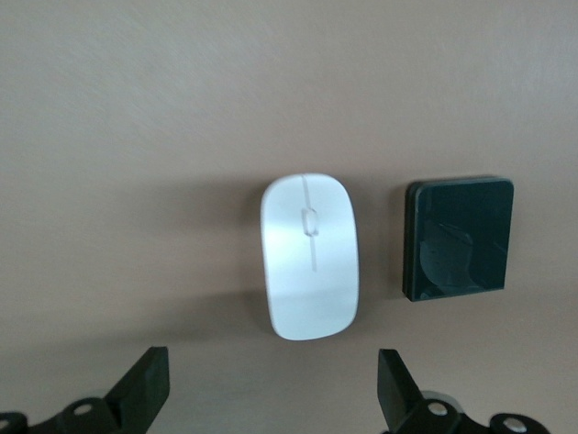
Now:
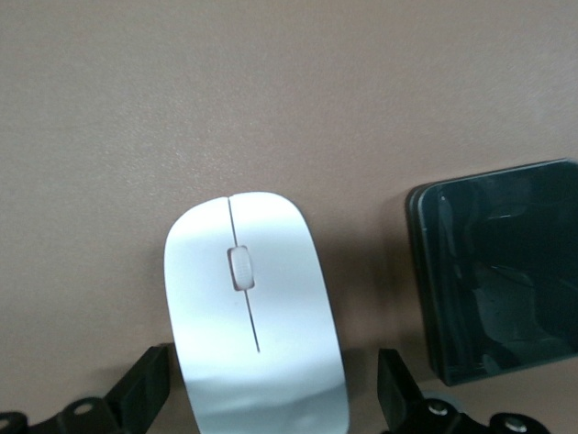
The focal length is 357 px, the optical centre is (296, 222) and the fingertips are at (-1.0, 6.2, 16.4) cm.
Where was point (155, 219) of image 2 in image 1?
[248, 180]
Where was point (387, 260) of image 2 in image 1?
[389, 224]
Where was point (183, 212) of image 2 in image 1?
[272, 179]
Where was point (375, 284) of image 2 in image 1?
[379, 238]
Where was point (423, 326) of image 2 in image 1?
[403, 266]
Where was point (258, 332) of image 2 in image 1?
[317, 260]
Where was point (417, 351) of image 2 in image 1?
[396, 281]
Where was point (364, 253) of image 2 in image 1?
[375, 218]
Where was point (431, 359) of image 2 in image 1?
[404, 285]
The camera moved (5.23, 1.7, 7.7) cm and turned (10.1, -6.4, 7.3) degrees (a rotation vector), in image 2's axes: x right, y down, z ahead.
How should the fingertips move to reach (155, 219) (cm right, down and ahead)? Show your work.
Match in image 1: (248, 180)
Lens distortion: small
Corrected for the turn = (248, 180) rotated by (-10.1, 6.4, -7.3) degrees = (287, 247)
Parallax in x = 287 - 155 = 132 px
Pixels from centre = 287 - 296 = -9 px
Depth = (focal length × move right - pixels from centre × move ahead) / parallax = (357 × 5.23 - (-9) × 7.7) / 132 = (1867.11 - (-69.3)) / 132 = 1936.41 / 132 = 14.7 cm
Right of the camera = (x - centre x) × depth / focal length = (155 - 296) × 14.7 / 357 = -5.8 cm
Down from the camera = (y - centre y) × depth / focal length = (219 - 222) × 14.7 / 357 = -0.1 cm
From the fingertips = (right, down, depth) - fingertips = (-5.8, -0.1, 14.7) - (-1.0, 6.2, 16.4) = (-4.8, -6.3, -1.7) cm
Would the fingertips close on that exact spot? no
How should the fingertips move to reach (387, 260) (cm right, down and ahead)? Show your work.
Match in image 1: (389, 224)
Lens distortion: small
Corrected for the turn = (389, 224) rotated by (-10.1, 6.4, -7.3) degrees = (438, 274)
Parallax in x = 438 - 387 = 51 px
Pixels from centre = 438 - 296 = 142 px
Depth = (focal length × move right - pixels from centre × move ahead) / parallax = (357 × 5.23 - 142 × 7.7) / 51 = (1867.11 - 1093.4) / 51 = 773.71 / 51 = 15.2 cm
Right of the camera = (x - centre x) × depth / focal length = (387 - 296) × 15.2 / 357 = 3.9 cm
Down from the camera = (y - centre y) × depth / focal length = (260 - 222) × 15.2 / 357 = 1.6 cm
From the fingertips = (right, down, depth) - fingertips = (3.9, 1.6, 15.2) - (-1.0, 6.2, 16.4) = (4.9, -4.6, -1.2) cm
Would the fingertips close on that exact spot? no
